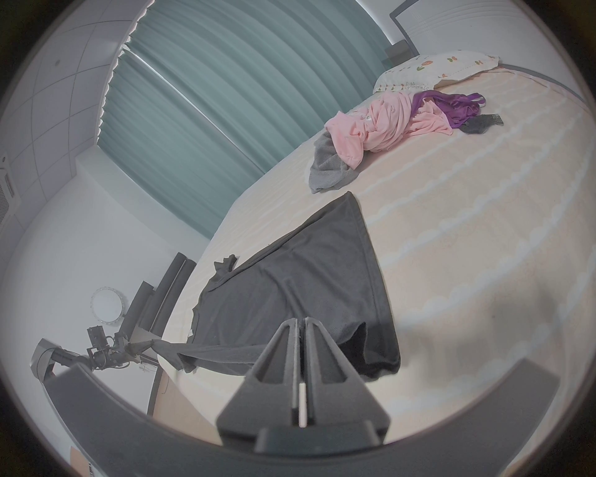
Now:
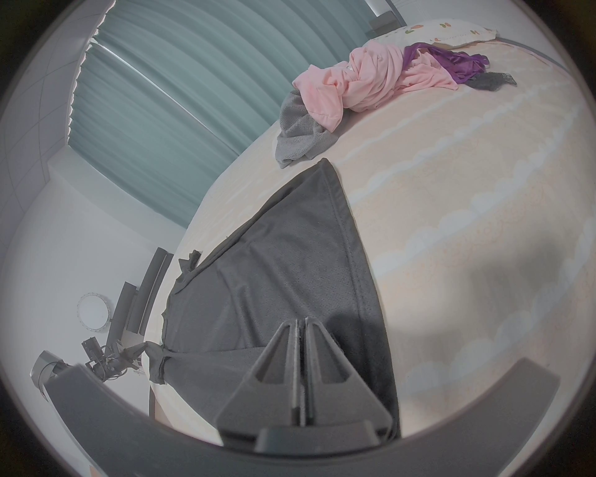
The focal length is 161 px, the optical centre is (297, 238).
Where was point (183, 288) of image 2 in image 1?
[219, 286]
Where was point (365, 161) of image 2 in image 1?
[378, 196]
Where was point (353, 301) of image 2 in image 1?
[368, 280]
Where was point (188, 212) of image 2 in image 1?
[210, 222]
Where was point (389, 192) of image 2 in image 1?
[391, 218]
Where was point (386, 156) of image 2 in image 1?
[392, 193]
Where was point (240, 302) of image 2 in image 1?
[287, 290]
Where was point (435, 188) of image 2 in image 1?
[419, 216]
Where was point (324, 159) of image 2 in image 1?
[349, 192]
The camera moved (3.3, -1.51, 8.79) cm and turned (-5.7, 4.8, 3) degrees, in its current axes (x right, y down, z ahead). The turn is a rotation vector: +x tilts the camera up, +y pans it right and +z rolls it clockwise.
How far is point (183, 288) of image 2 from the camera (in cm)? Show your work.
Same point in image 1: (219, 286)
Lens distortion: too large to triangulate
Depth by eye ≈ 38.0 cm
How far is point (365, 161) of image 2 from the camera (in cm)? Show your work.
Same point in image 1: (378, 196)
Lens distortion: too large to triangulate
Depth by eye ≈ 16.9 cm
